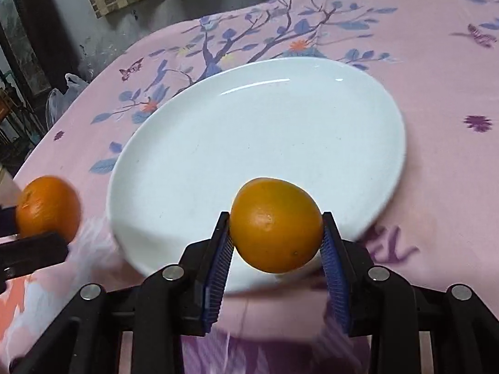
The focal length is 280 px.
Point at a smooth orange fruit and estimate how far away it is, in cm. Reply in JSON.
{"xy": [276, 228], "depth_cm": 9.7}
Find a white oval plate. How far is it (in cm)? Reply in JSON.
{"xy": [317, 124], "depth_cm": 25.5}
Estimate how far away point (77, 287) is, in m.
0.19
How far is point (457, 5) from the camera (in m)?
0.38
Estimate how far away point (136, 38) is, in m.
1.17
